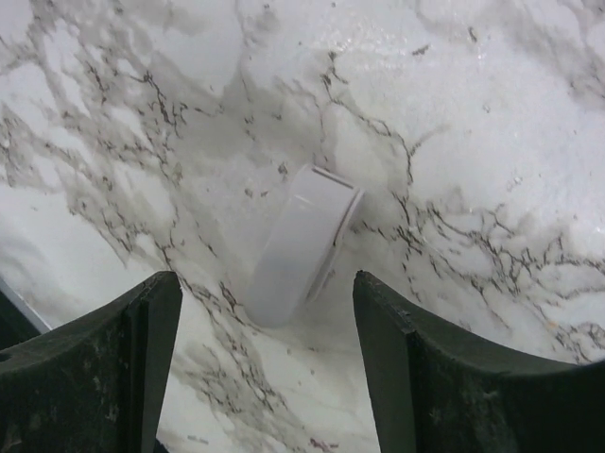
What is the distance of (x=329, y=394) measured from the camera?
0.200 metres

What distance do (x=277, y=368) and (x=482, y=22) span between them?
0.579 ft

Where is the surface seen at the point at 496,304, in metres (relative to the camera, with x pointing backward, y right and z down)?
(-0.175, 0.081, 0.033)

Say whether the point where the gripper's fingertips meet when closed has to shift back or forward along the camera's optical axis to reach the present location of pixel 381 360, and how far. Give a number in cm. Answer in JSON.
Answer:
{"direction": "back", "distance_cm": 4.1}

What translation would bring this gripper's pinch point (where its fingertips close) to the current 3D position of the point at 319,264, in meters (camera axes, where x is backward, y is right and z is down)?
(-0.011, 0.020, -0.005)

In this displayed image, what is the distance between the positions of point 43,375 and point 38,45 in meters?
0.218

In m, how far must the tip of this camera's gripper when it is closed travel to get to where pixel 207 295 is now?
0.071

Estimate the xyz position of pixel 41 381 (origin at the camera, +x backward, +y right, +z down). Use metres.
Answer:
(-0.061, -0.041, 0.024)

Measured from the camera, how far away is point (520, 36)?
159 millimetres

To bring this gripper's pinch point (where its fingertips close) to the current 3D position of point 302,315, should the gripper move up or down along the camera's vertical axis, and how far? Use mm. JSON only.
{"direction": "down", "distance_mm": 23}

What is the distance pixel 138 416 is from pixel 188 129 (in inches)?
5.35

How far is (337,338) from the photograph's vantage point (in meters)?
0.194

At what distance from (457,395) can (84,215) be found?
0.216 m

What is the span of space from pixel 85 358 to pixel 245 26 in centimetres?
15.8

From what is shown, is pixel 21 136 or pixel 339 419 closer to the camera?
pixel 339 419

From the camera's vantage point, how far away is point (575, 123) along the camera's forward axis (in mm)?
159

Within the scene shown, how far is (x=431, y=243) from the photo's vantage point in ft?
0.583

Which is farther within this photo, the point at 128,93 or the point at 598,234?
the point at 128,93

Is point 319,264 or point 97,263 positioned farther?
point 97,263

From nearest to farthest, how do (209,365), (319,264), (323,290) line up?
1. (319,264)
2. (323,290)
3. (209,365)

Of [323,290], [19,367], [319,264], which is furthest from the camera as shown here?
[323,290]

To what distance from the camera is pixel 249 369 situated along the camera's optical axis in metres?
0.209

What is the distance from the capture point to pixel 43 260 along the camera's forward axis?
23.2 centimetres

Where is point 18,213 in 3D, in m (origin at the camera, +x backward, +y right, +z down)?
(-0.232, -0.168, -0.008)

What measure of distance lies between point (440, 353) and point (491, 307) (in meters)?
0.114

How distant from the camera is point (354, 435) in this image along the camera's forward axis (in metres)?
0.200

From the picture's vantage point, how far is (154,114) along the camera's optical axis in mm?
201
